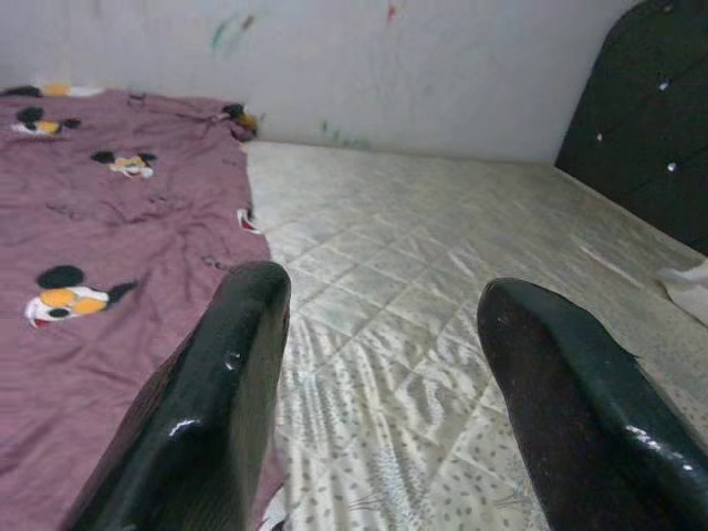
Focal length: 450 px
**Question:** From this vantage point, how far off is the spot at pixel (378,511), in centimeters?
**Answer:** Its depth is about 44.2 cm.

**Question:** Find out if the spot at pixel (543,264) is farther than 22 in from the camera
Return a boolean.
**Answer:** true

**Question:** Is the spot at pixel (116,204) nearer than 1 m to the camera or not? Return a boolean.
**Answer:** true

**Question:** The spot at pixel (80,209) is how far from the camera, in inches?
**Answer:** Roughly 31.0 in.

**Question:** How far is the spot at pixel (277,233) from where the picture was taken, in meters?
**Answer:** About 0.875 m.

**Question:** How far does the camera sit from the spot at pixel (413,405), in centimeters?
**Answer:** Roughly 56.5 cm from the viewpoint.

